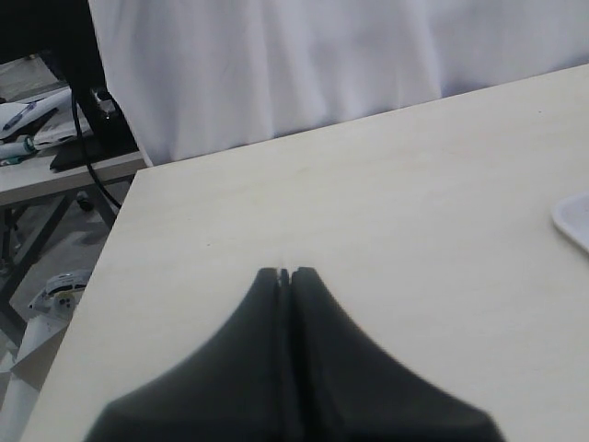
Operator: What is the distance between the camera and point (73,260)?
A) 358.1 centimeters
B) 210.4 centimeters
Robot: B
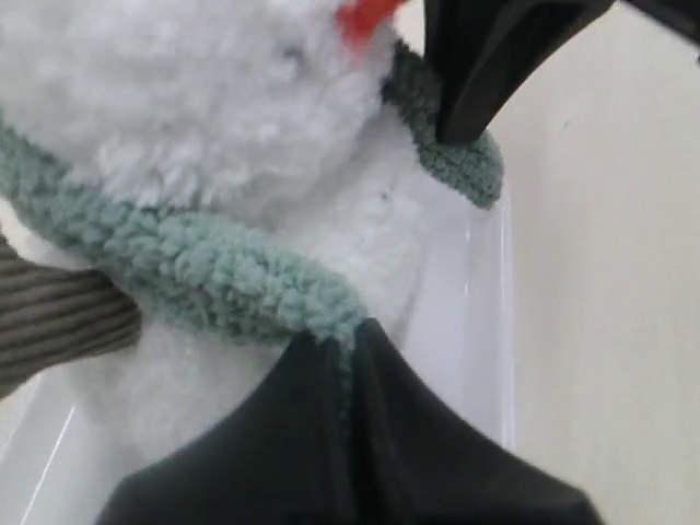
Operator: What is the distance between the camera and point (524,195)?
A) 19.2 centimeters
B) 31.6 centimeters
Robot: B
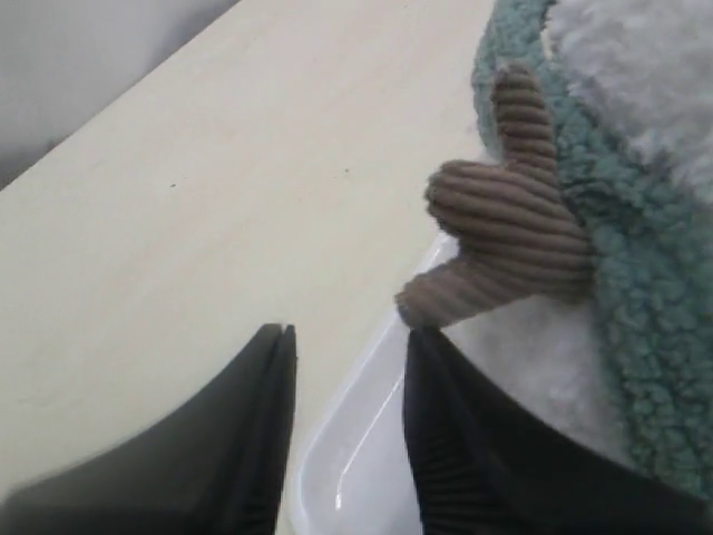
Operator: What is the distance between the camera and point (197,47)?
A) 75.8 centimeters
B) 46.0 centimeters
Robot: B
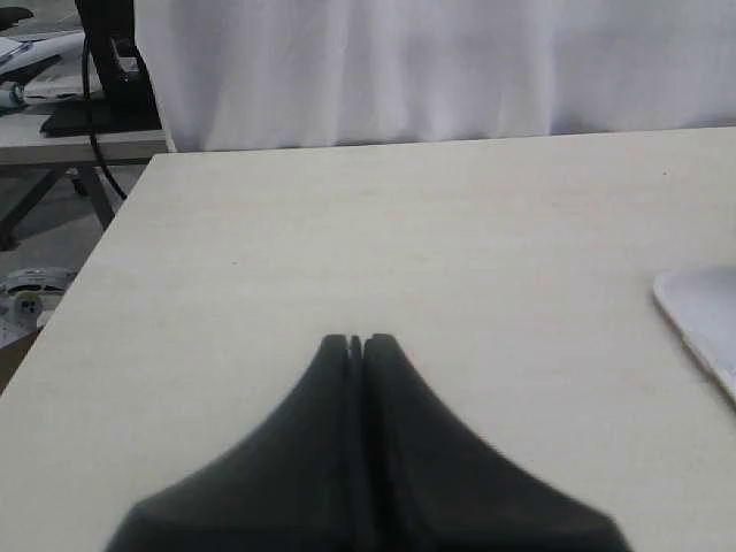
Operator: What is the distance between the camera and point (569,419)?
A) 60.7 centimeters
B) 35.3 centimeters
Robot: B
